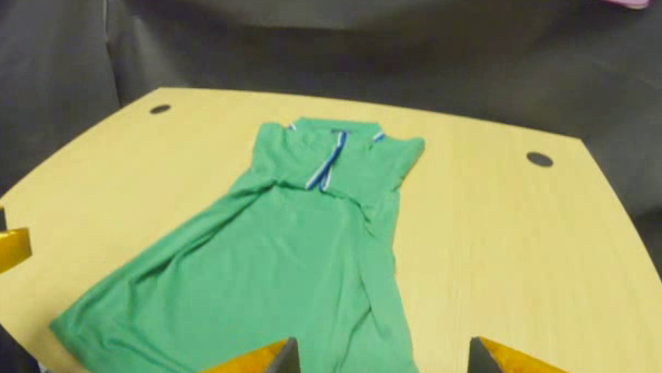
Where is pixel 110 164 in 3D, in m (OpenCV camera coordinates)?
(-0.408, -0.047, 0.544)

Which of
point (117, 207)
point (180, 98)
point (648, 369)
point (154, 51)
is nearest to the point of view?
point (648, 369)

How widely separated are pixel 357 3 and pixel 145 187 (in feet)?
1.89

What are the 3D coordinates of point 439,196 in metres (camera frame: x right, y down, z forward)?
(0.151, 0.015, 0.472)

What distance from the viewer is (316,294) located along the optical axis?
337 millimetres

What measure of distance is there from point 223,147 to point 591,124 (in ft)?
2.50

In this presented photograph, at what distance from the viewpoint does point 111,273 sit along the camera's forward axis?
32.7cm

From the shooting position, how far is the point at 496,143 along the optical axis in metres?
0.61

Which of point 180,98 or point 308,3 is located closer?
point 308,3

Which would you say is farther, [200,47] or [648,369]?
[200,47]

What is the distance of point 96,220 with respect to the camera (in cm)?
42.1

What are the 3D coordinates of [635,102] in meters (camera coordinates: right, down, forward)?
(0.622, -0.210, 0.500)

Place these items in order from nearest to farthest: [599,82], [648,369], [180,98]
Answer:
1. [648,369]
2. [599,82]
3. [180,98]

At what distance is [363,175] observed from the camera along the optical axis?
0.50 m

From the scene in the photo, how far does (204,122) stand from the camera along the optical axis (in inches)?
26.77

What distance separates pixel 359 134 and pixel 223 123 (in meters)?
0.28

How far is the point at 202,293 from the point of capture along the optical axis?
0.33 meters

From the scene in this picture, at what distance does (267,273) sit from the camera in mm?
359

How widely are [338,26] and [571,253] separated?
670 millimetres

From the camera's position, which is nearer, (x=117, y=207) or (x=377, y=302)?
(x=377, y=302)

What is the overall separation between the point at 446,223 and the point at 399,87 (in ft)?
1.45

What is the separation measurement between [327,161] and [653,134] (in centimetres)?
67.3

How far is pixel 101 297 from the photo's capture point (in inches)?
11.85
